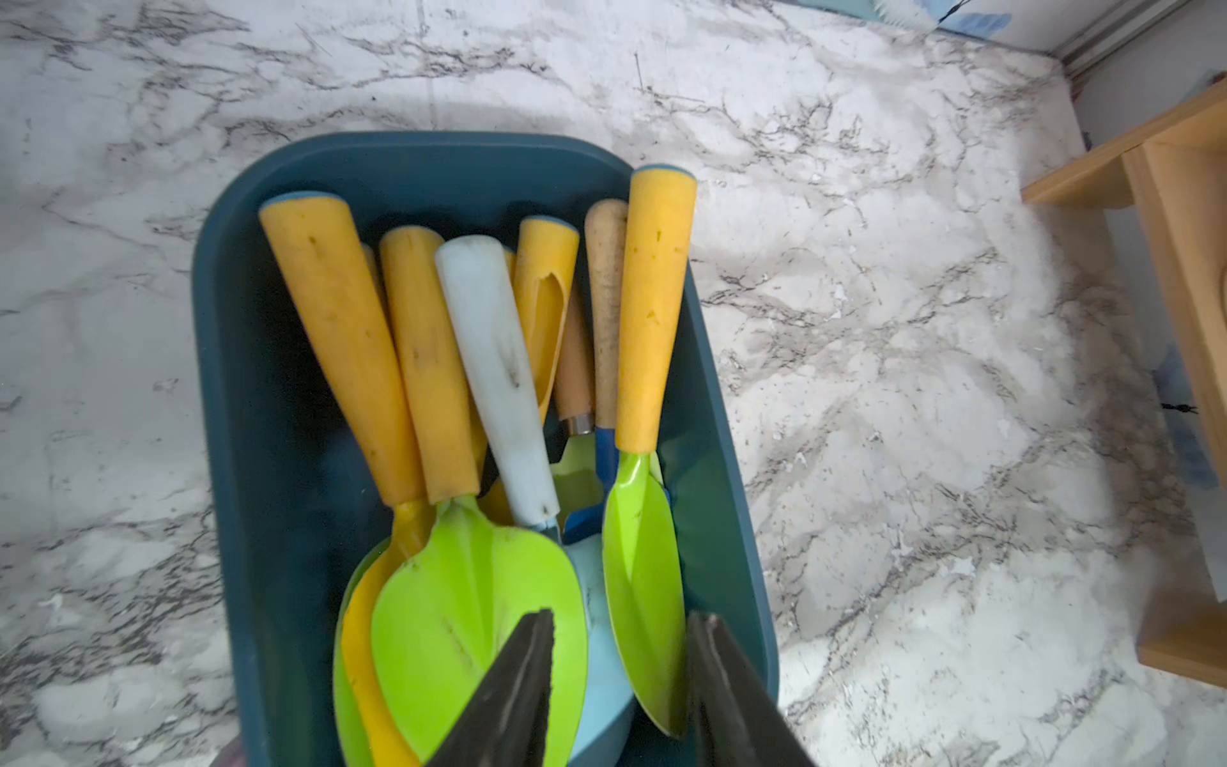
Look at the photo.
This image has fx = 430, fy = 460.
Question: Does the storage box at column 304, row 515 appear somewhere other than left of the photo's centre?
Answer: no

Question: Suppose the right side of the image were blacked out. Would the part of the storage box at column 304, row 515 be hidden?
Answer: no

